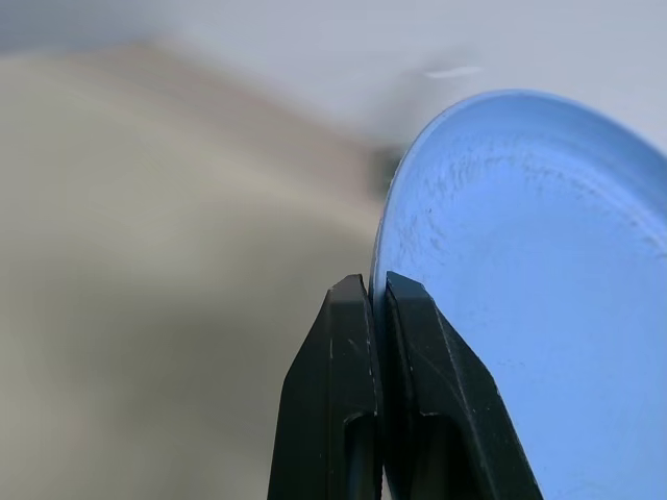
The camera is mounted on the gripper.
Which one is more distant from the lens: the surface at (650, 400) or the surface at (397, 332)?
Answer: The surface at (650, 400).
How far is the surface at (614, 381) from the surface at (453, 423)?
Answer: ~118 mm.
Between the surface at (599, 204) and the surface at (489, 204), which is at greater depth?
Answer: The surface at (599, 204).
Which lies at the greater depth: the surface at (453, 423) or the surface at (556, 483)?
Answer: The surface at (556, 483).
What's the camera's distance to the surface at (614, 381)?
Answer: ~143 mm.
